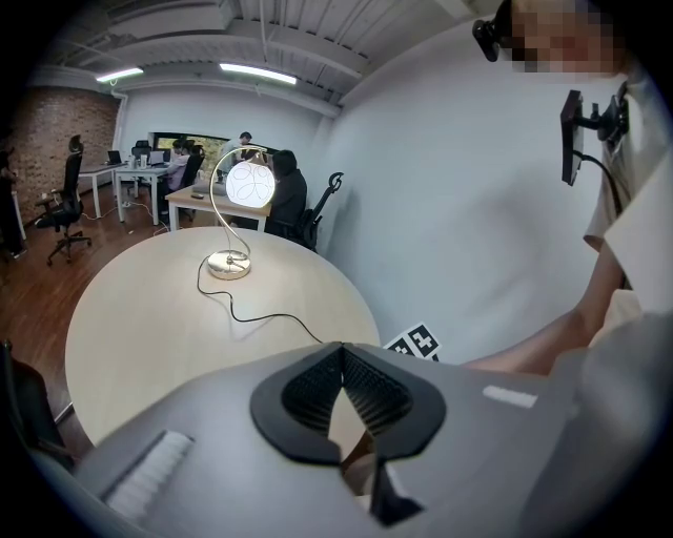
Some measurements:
<question>Give a pixel on a lamp, and its distance along the optical axis in m.</question>
<answer><249, 183>, 0.335m</answer>
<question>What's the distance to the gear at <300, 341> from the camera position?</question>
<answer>gear not visible</answer>
<question>Checking: how far is the spot at pixel <320, 132> from my camera right now?</question>
<answer>2.680m</answer>
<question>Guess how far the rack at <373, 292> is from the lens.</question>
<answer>rack not visible</answer>
